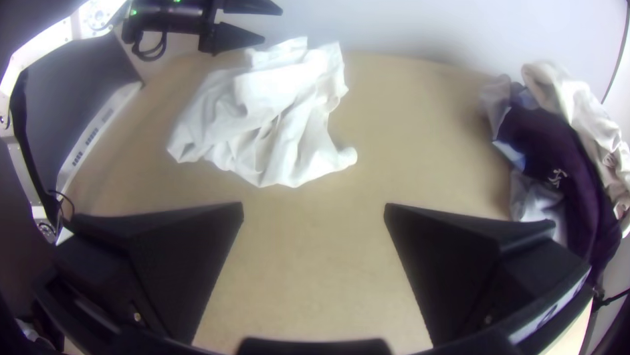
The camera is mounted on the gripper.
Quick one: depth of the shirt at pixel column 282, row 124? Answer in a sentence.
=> I'd say 269 millimeters.
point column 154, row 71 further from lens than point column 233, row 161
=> Yes
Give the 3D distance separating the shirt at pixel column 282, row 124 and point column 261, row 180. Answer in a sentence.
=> I'd say 71 millimeters.
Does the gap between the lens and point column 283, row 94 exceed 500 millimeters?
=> No
